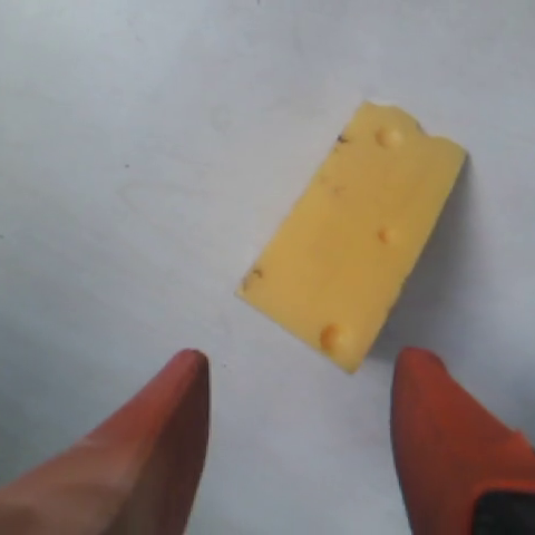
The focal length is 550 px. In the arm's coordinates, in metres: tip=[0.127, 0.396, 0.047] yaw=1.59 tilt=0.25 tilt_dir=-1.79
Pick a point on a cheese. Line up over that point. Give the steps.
Cheese: pixel (353, 234)
Going straight down, the gripper lands at: (346, 295)
Error right in the picture ~ 0.006 m
Error up in the picture ~ 0.029 m
Picture right, in the arm's axes = (cos(yaw), sin(yaw)) = (cos(1.59), sin(1.59)) = (-0.019, 1.000)
Picture up, in the arm's axes = (-sin(yaw), cos(yaw)) = (-1.000, -0.019)
Move = error right * picture right + error up * picture up = 0.006 * (-0.019, 1.000) + 0.029 * (-1.000, -0.019) = (-0.029, 0.005) m
Target = tip + move = (0.127, 0.396) + (-0.029, 0.005) = (0.098, 0.401) m
Length of the move = sqrt((-0.029)**2 + 0.005**2) = 0.029 m
Lined up before moving (within 0.02 m)? 0.029 >= 0.02, so no
